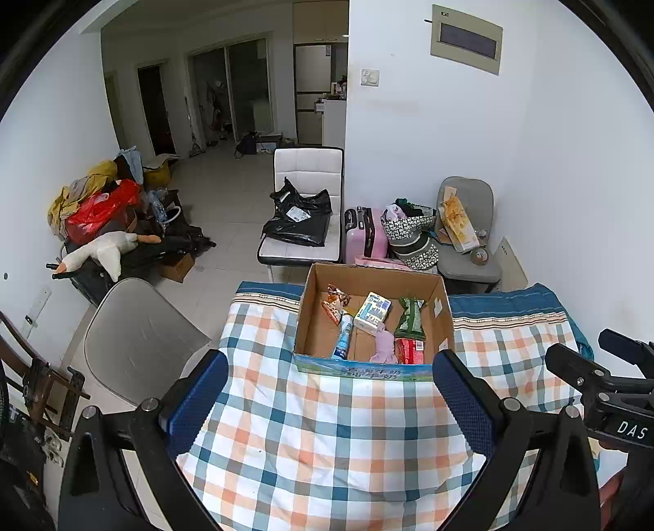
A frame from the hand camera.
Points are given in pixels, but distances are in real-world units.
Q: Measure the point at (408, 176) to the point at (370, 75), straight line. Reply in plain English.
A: It's about 0.68 metres.
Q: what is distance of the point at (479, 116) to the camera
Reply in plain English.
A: About 1.01 metres.
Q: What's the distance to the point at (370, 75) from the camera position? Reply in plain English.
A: It's 1.01 metres away.
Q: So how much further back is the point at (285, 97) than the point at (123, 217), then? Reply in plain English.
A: Roughly 1.66 metres.
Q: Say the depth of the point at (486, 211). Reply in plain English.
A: The depth is 1.42 metres.
